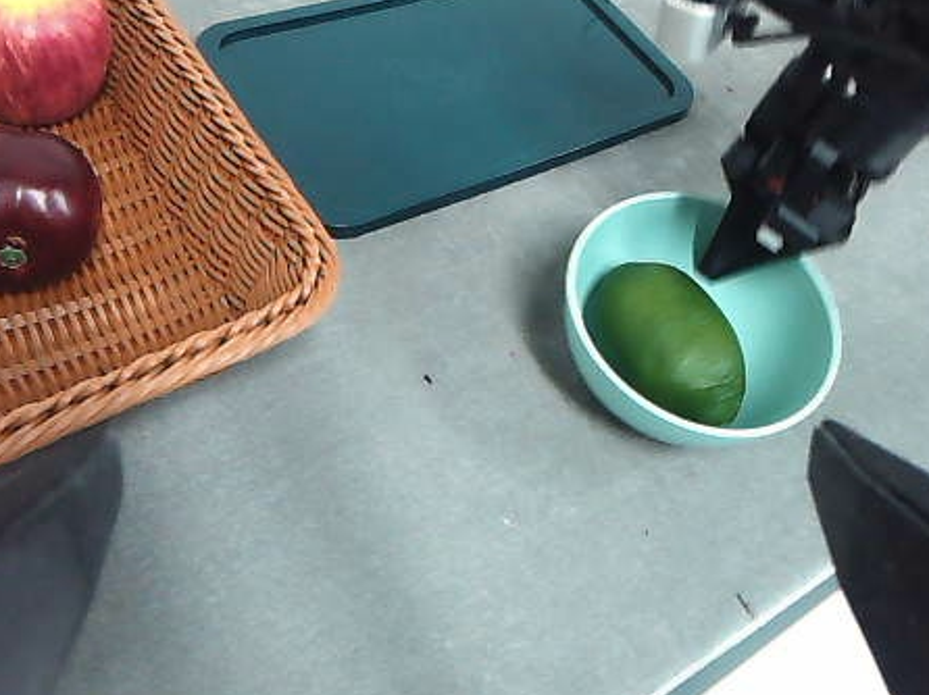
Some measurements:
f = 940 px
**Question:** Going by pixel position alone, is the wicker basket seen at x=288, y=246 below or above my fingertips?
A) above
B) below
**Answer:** A) above

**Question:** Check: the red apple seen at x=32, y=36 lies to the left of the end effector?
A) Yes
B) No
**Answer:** A) Yes

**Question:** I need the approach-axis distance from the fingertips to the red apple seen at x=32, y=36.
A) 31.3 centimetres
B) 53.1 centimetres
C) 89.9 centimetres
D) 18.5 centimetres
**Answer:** A) 31.3 centimetres

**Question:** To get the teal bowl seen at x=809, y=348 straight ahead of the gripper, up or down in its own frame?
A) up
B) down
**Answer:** B) down

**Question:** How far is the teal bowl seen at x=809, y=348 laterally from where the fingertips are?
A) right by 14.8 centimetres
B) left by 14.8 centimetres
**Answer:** A) right by 14.8 centimetres

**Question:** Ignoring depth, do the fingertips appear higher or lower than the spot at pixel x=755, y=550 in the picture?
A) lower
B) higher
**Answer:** B) higher

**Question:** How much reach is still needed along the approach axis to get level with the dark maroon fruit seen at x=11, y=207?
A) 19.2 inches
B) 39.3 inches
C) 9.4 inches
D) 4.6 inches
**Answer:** C) 9.4 inches

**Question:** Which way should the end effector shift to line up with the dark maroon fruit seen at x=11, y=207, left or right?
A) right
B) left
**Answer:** B) left

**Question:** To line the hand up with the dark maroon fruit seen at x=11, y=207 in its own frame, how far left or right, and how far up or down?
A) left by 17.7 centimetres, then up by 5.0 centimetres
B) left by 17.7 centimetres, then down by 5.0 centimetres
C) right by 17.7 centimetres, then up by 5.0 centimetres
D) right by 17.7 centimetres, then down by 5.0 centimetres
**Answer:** B) left by 17.7 centimetres, then down by 5.0 centimetres

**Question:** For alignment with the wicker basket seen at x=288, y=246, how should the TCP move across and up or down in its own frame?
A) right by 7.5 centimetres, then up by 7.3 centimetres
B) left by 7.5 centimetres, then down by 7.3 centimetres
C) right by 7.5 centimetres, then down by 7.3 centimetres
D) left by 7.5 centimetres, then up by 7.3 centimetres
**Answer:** B) left by 7.5 centimetres, then down by 7.3 centimetres

